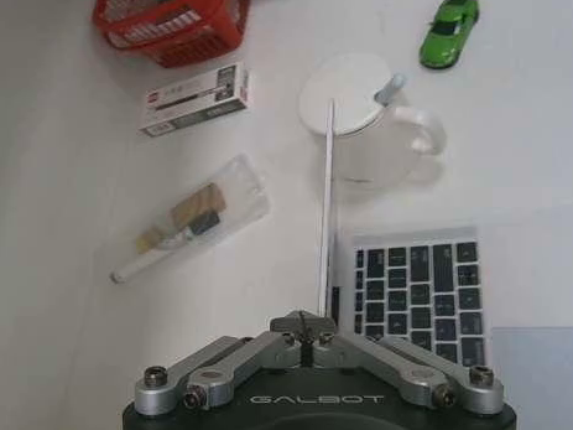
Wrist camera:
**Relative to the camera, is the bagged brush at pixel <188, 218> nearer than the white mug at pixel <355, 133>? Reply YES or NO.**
NO

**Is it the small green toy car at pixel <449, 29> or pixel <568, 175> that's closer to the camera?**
pixel <568, 175>

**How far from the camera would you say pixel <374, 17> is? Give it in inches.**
21.7

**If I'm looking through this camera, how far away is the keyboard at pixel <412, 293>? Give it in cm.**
39.4

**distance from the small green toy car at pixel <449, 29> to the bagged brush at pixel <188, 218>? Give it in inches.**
12.8

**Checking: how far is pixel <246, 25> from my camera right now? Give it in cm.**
64.1

